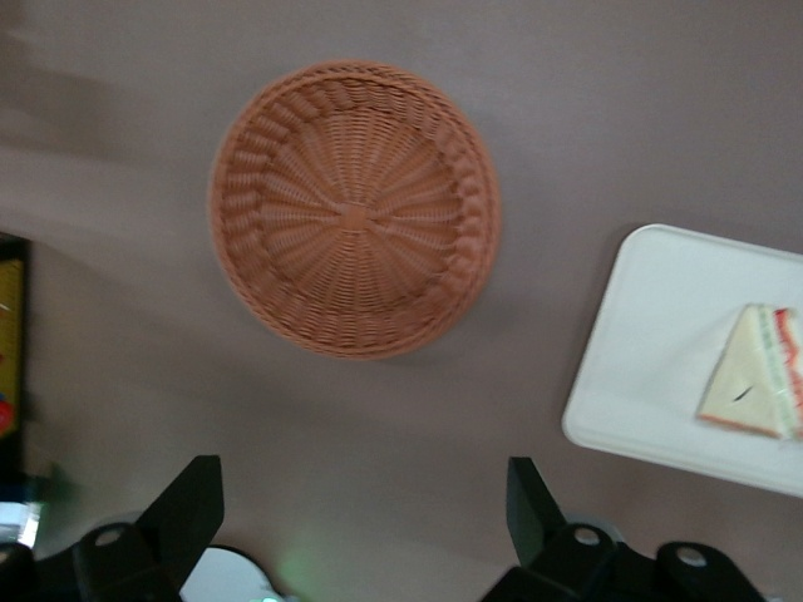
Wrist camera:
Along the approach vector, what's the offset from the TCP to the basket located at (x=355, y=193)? 37.5 cm.
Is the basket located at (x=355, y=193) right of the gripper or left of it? Left.
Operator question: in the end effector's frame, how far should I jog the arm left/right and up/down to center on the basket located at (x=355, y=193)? 3.8 cm left, 11.2 cm up.
